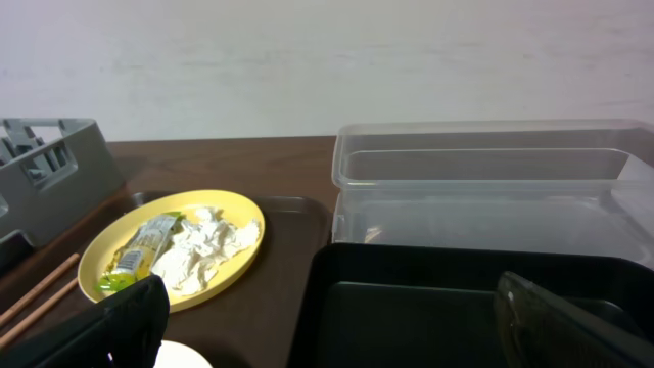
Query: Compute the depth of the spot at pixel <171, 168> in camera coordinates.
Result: Somewhere near 546 millimetres.
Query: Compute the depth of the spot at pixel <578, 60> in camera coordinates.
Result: Somewhere near 526 millimetres.
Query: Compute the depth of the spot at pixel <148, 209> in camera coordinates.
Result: Somewhere near 405 millimetres.
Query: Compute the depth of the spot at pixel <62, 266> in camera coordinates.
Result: Somewhere near 344 millimetres.
